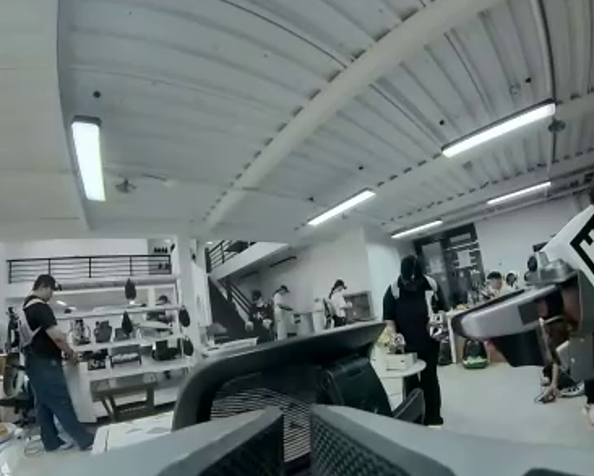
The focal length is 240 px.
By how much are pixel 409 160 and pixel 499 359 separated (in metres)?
2.928

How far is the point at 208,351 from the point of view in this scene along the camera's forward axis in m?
2.898

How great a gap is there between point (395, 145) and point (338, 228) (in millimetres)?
2052

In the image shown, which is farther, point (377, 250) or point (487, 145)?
point (377, 250)

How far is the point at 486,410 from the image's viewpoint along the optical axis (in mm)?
1549

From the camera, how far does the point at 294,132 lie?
7.354 feet

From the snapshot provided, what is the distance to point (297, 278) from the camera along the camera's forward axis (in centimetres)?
484.0

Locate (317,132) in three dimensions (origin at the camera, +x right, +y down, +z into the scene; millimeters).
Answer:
(208, -1090, 2485)

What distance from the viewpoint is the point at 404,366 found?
1.426m

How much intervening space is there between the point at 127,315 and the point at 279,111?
287.9 cm

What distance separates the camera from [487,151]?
116.94 inches

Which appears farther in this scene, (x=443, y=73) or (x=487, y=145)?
(x=487, y=145)

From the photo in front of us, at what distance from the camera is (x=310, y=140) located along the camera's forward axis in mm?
2610

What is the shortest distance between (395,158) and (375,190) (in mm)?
820

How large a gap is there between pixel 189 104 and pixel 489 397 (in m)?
3.841

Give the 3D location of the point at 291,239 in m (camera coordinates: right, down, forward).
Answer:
(-0.107, 0.028, 4.667)

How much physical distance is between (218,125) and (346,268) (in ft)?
10.618

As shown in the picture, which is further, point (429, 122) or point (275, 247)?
point (275, 247)

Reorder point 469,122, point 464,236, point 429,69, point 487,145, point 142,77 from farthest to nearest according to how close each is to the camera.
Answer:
point 464,236 > point 487,145 > point 469,122 > point 429,69 > point 142,77

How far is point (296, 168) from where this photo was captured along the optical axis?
10.103ft

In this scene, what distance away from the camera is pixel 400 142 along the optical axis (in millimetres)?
2774

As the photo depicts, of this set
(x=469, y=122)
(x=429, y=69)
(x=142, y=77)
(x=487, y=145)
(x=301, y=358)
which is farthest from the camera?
(x=487, y=145)

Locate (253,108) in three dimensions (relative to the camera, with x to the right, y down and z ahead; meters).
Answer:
(-0.363, -1.139, 2.048)
